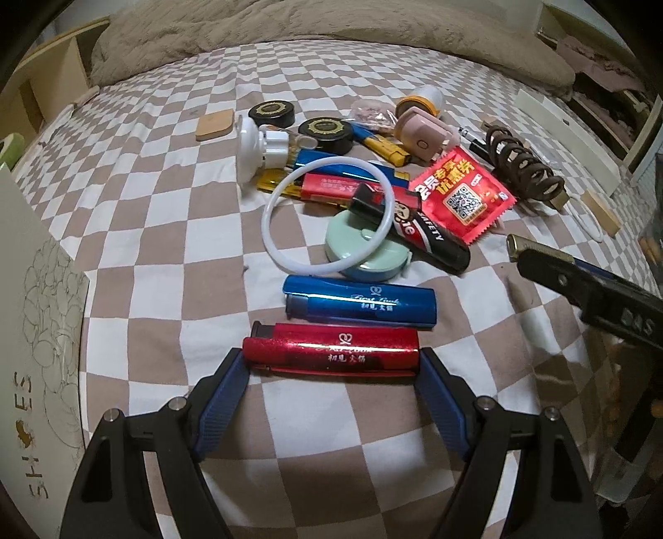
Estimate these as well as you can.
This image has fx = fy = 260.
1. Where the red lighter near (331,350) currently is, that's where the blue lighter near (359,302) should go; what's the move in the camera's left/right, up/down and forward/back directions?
1.4 cm to the left / 2.0 cm down / 1.7 cm back
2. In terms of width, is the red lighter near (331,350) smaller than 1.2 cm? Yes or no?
no
